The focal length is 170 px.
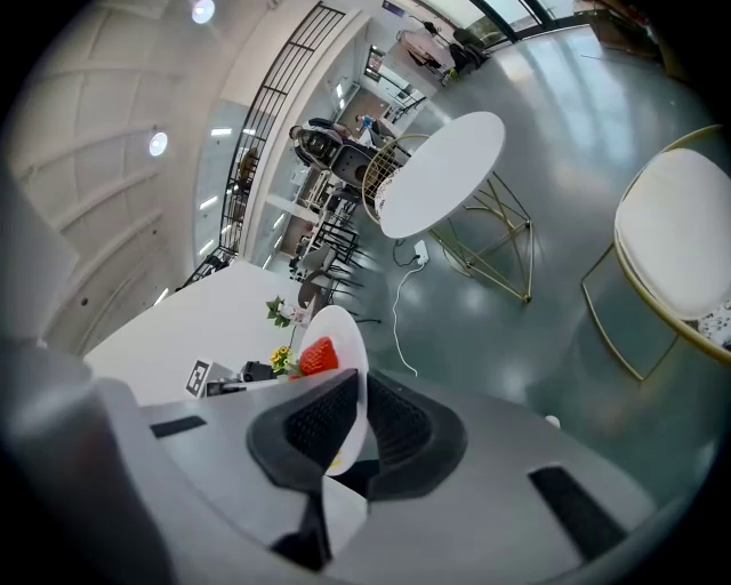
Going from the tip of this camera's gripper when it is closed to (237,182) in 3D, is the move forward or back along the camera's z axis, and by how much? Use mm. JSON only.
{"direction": "forward", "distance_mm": 3733}

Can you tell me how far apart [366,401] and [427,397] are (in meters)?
0.05

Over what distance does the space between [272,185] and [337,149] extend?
150.21 inches

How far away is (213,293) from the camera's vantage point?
2.51 meters

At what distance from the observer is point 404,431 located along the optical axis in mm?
68

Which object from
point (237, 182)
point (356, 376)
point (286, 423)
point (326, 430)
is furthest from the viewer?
point (237, 182)

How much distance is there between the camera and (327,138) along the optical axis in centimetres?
128.5

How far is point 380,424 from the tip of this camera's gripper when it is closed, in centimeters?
3.8

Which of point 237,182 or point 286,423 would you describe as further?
point 237,182

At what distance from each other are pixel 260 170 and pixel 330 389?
17.738ft

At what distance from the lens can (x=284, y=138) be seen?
3.18 m

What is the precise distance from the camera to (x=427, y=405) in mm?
66

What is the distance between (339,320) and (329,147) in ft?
5.98

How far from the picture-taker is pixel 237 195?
4143 mm

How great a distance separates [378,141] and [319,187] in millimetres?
3070

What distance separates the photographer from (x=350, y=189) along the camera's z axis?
6.453ft

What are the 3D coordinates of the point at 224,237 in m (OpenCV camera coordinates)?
(-4.963, -1.824, 4.989)

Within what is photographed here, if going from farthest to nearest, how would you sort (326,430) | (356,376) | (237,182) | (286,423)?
(237,182) > (356,376) > (326,430) > (286,423)

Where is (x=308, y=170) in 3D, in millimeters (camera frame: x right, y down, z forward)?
(-1465, -3097, 3908)

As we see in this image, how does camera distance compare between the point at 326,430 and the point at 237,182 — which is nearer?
the point at 326,430

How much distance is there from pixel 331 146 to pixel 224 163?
4492mm

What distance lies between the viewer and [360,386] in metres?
0.10

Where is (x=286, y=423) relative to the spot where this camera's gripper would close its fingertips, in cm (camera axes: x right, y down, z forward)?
(-2.3, -0.2, -5.5)

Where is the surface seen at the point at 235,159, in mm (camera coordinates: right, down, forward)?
(-3516, -3530, 3385)

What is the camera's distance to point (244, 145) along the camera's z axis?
3.18 m
